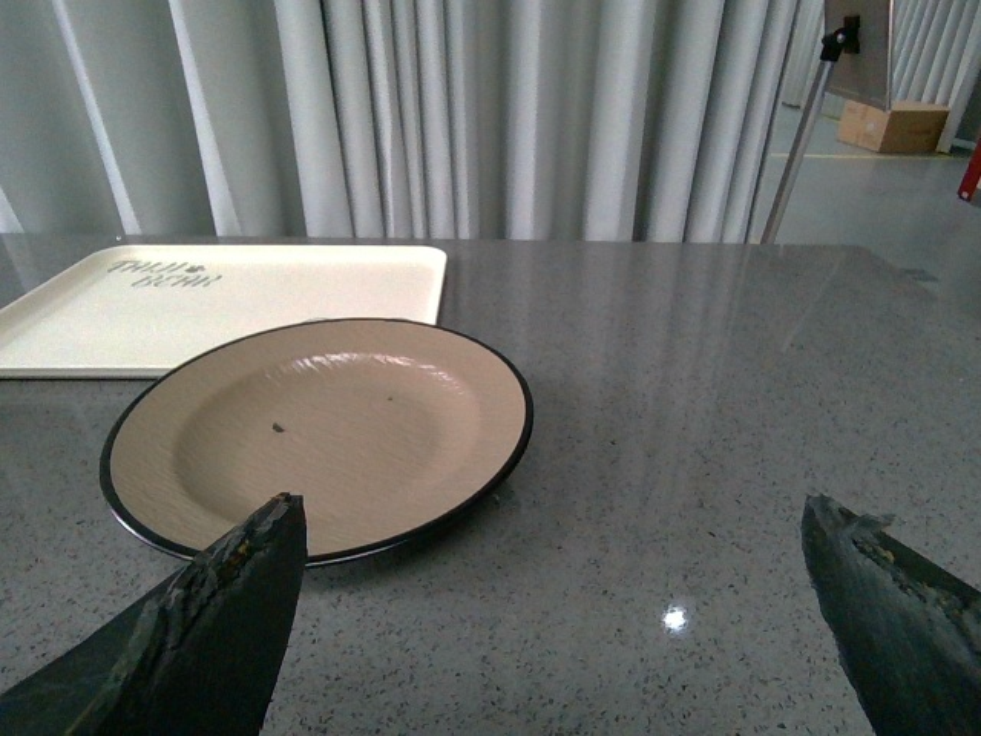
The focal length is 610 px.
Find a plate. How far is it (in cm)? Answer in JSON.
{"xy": [512, 404], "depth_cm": 34.3}
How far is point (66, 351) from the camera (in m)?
0.48
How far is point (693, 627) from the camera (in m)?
0.27
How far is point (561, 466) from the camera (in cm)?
36.7
